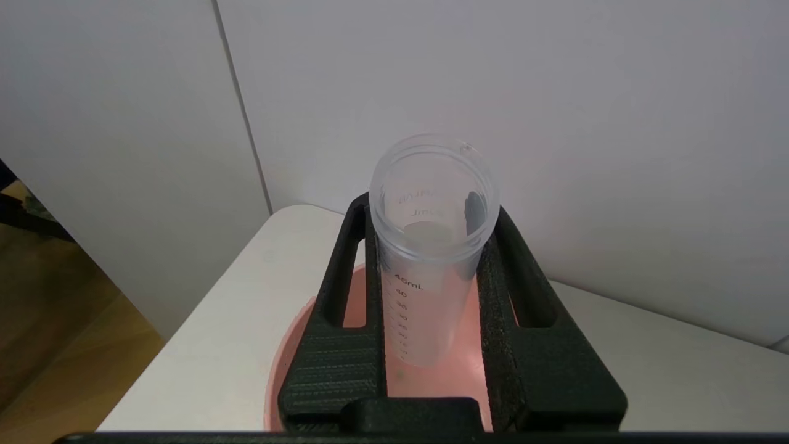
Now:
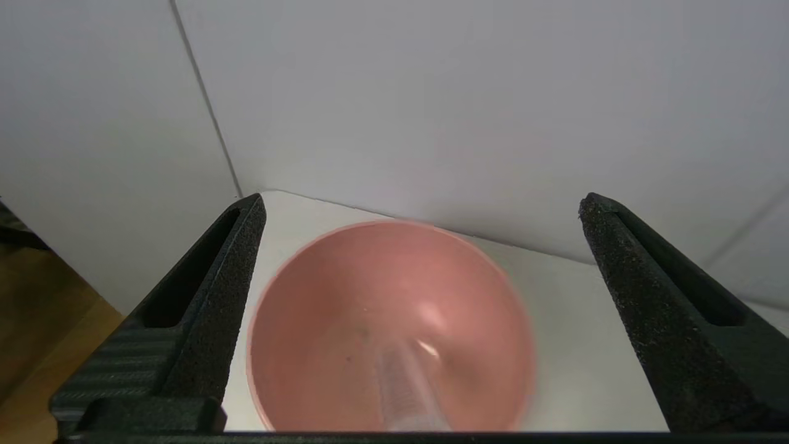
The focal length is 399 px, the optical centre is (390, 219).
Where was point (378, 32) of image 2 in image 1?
[441, 38]
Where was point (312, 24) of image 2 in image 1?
[366, 26]
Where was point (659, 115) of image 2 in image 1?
[777, 150]
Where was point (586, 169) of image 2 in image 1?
[669, 208]
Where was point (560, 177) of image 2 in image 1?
[635, 214]
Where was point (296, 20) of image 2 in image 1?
[348, 19]
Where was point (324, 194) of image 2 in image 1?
hidden
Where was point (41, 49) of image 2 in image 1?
[75, 42]
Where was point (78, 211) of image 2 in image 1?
[102, 211]
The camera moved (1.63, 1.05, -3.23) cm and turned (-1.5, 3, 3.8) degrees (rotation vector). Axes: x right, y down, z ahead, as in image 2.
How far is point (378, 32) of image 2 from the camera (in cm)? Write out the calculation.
Match in image 1: (441, 38)
Lens distortion: small
Without the rotation = (441, 38) rotated by (1.5, -3, -3.8) degrees = (408, 24)
Disparity in x = 408 - 378 = 30 px
Pixels from centre = 408 - 390 = 18 px
Depth = (focal length × move right - pixels from centre × move ahead) / disparity = (399 × 1.63 - 18 × (-3.23)) / 30 = (650.37 - (-58.14)) / 30 = 708.51 / 30 = 23.6 cm
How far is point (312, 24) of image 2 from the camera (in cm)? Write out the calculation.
Match in image 1: (366, 26)
Lens distortion: small
Without the rotation = (366, 26) rotated by (1.5, -3, -3.8) degrees = (331, 15)
Disparity in x = 331 - 312 = 19 px
Pixels from centre = 331 - 390 = -59 px
Depth = (focal length × move right - pixels from centre × move ahead) / disparity = (399 × 1.63 - (-59) × (-3.23)) / 19 = (650.37 - 190.57) / 19 = 459.8 / 19 = 24.2 cm
